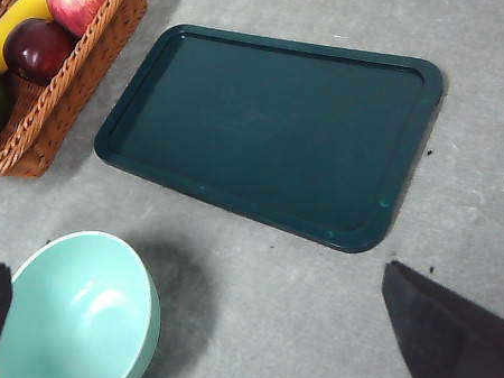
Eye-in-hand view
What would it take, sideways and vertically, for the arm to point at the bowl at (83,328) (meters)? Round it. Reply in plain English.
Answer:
Lining up the fingers on the bowl at (83,328) means moving them 0.09 meters to the left and 0.19 meters down.
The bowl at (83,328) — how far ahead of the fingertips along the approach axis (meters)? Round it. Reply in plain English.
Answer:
Only counting the approach direction, the bowl at (83,328) is forward of the fingertip plane by 0.20 meters.
